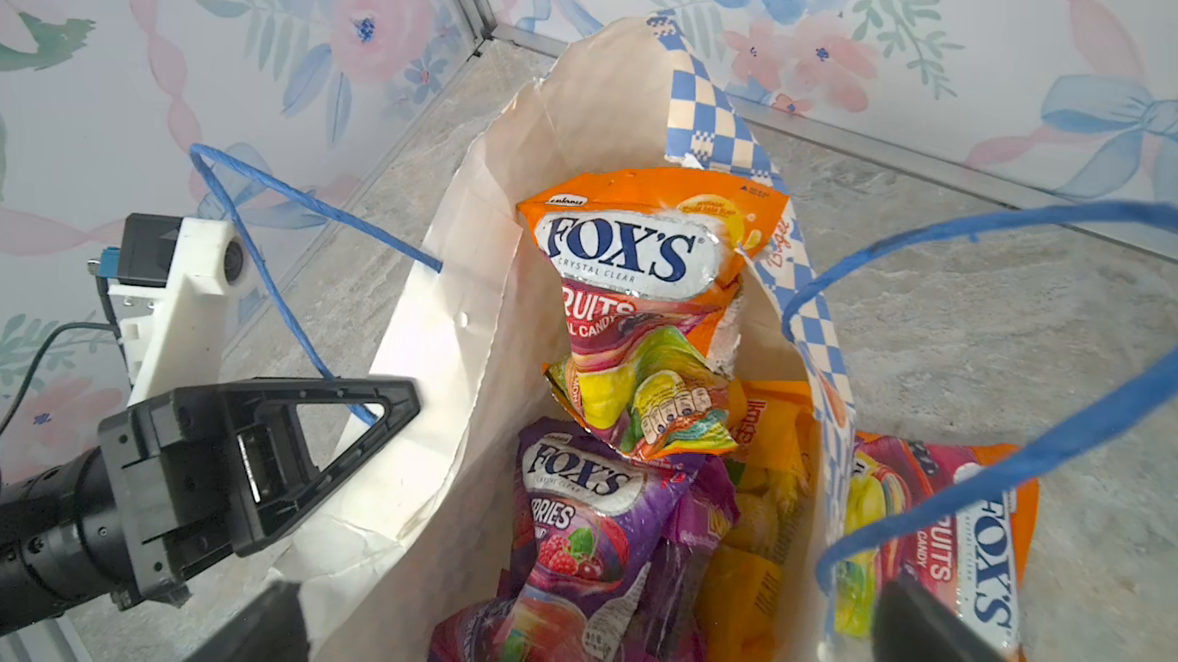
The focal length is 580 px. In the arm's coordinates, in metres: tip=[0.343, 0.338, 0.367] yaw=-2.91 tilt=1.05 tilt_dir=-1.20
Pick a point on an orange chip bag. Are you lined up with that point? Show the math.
Orange chip bag: at (649, 237)
Spot straight below the gripper: (681, 653)
Gap right in the image: about 0.011 m (measured parallel to the ground, though from here the point appears left of the landing spot)
Gap up in the image: about 0.136 m
Image right, in the arm's axes = (cos(yaw), sin(yaw)) = (cos(-2.91), sin(-2.91)) = (-0.973, -0.230)
Image up, in the arm's axes = (-sin(yaw), cos(yaw)) = (0.230, -0.973)
Move = gap right * image right + gap up * image up = 0.011 * (-0.973, -0.230) + 0.136 * (0.230, -0.973) = (0.021, -0.135) m
Goal = tip + move = (0.343, 0.338) + (0.021, -0.135) = (0.364, 0.203) m
Length of the move = sqrt(0.021^2 + (-0.135)^2) = 0.137 m
Lined up (within 0.02 m)? 0.137 >= 0.02, so no
